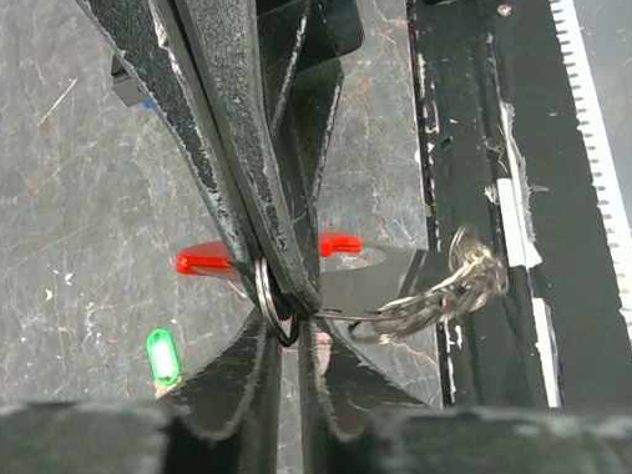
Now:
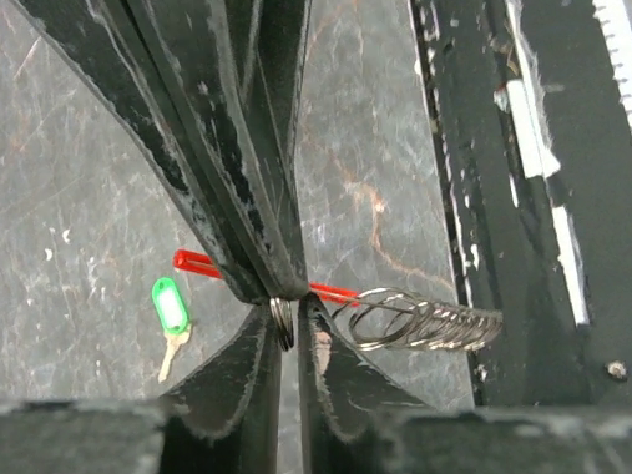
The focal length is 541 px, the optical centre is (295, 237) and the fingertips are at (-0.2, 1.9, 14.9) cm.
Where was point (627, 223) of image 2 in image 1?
[600, 318]
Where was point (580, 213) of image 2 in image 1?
[557, 305]
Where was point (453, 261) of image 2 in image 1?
[438, 338]
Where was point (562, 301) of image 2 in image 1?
[538, 385]
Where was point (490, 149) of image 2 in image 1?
[479, 237]
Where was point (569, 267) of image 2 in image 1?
[545, 354]
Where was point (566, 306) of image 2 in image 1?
[541, 390]
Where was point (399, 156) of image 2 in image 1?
[395, 236]
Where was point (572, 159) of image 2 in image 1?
[553, 254]
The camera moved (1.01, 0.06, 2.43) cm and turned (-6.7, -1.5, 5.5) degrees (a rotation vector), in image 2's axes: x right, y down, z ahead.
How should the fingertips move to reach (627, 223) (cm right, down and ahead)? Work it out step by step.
Same point in image 1: (600, 318)
Lens distortion: small
Without the rotation = (600, 318) rotated by (6.7, 1.5, -5.5) degrees = (620, 225)
Disparity in x = 620 - 627 = -7 px, too small to triangulate
Depth by eye: about 31.9 cm
Right of the camera: about 19.8 cm
Down from the camera: about -0.8 cm
From the fingertips = (right, down, depth) - fingertips = (19.8, -0.8, 31.9) - (-0.2, 1.9, 14.9) = (20.0, -2.7, 17.0) cm
Between the fingers? no
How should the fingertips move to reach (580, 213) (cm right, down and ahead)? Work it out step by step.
Same point in image 1: (557, 305)
Lens distortion: small
Without the rotation = (557, 305) rotated by (6.7, 1.5, -5.5) degrees = (576, 216)
Disparity in x = 576 - 580 = -4 px, too small to triangulate
Depth by eye: about 33.0 cm
Right of the camera: about 17.6 cm
Down from the camera: about -1.4 cm
From the fingertips = (right, down, depth) - fingertips = (17.6, -1.4, 33.0) - (-0.2, 1.9, 14.9) = (17.8, -3.3, 18.1) cm
Between the fingers? no
